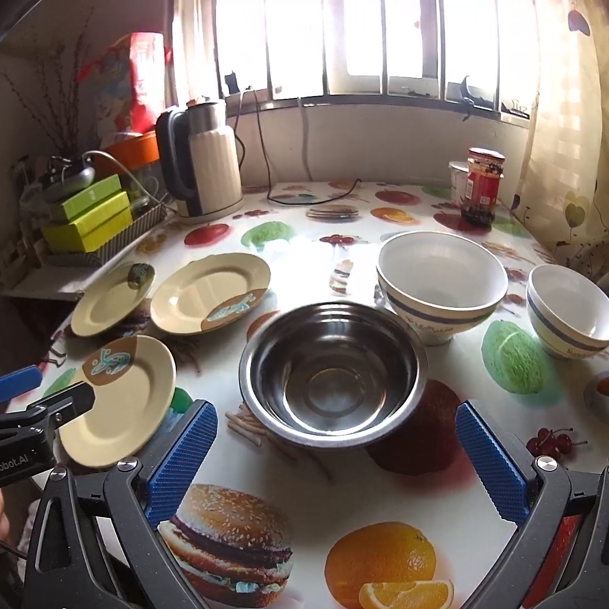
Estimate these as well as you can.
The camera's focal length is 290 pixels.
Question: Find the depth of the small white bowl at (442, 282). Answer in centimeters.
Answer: About 26.1 centimetres.

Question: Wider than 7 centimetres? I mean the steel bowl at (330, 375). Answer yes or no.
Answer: yes

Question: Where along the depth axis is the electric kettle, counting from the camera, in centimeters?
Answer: I'd say 39.1 centimetres.

